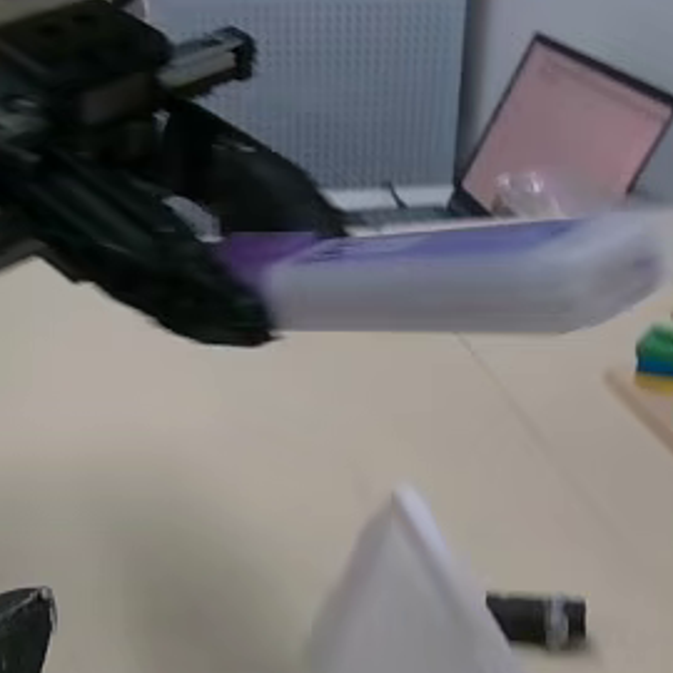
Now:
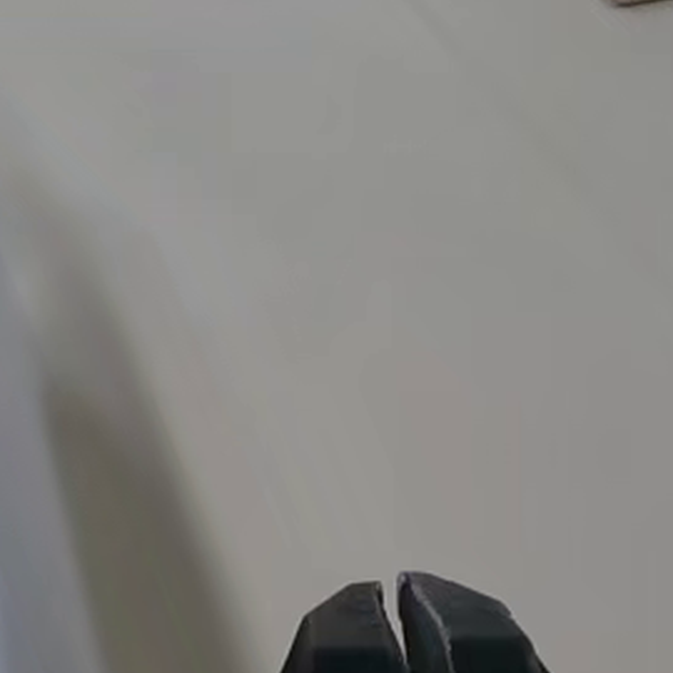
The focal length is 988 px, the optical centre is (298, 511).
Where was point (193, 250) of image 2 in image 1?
hidden
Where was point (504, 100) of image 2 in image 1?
[641, 563]
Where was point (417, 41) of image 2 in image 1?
[577, 512]
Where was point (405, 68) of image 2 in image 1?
[570, 532]
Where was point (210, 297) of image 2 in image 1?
out of view
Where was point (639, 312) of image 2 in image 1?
out of view
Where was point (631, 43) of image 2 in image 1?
out of view
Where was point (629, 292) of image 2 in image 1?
out of view
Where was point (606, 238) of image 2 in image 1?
out of view
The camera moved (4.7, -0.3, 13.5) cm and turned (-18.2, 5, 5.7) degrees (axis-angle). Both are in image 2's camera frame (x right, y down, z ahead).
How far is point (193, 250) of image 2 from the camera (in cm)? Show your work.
In image 1: hidden, so can't triangulate
Estimated depth ≈ 26.0 cm
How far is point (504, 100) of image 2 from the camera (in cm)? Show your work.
In image 1: (641, 563)
Lens distortion: small
Without the rotation = (641, 563) rotated by (18.2, -5, -5.7) degrees = (546, 215)
Disparity in y = 215 - 100 = 115 px
Pixels from centre = 215 - 511 = -296 px
Depth = (focal length × move down - pixels from centre × move ahead) / disparity = (988 × (-0.3) - (-296) × 13.5) / 115 = (-296.4 - (-3996)) / 115 = 3699.6 / 115 = 32.2 cm
